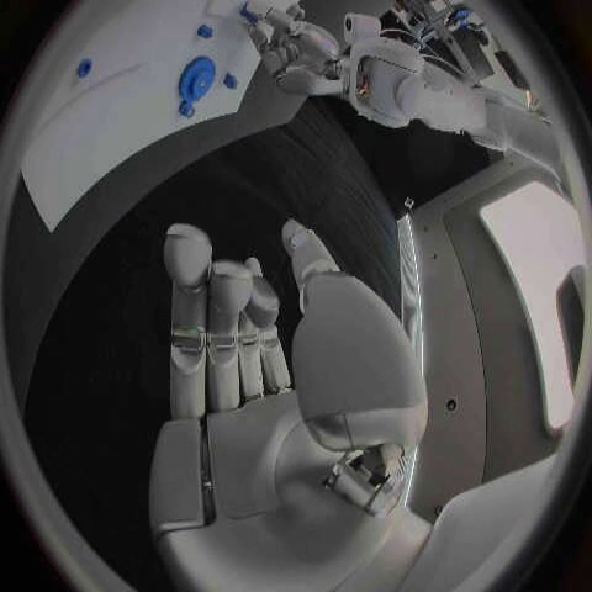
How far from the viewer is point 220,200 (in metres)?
0.637

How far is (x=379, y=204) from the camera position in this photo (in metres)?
1.964

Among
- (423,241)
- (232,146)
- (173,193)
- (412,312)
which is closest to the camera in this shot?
(173,193)

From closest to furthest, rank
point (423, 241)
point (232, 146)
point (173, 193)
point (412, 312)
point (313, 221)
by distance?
point (173, 193) → point (232, 146) → point (313, 221) → point (412, 312) → point (423, 241)

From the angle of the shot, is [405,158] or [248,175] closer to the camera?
[248,175]

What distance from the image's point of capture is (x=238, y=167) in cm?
72.5

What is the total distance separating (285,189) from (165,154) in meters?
0.782

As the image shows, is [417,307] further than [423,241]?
No

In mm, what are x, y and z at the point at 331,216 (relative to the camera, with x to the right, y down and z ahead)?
(288, -459, 1117)

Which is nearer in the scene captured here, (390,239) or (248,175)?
(248,175)

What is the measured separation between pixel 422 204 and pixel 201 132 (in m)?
3.191

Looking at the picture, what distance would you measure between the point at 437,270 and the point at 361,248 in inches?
43.62

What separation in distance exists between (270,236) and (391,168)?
100.84 inches

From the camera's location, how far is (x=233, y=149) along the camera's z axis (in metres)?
0.729

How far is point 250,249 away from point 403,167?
8.965ft

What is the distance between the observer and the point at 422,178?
1858 mm

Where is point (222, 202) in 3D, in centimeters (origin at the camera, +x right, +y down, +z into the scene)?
(-29.9, -32.6, 64.2)

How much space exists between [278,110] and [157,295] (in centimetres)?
62.8

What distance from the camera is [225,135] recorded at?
0.318m

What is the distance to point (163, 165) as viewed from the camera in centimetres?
21.6

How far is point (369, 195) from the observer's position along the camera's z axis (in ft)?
5.878

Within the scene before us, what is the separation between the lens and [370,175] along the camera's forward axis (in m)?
2.105

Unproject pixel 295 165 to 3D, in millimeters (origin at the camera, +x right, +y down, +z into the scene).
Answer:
(29, -721, 1009)
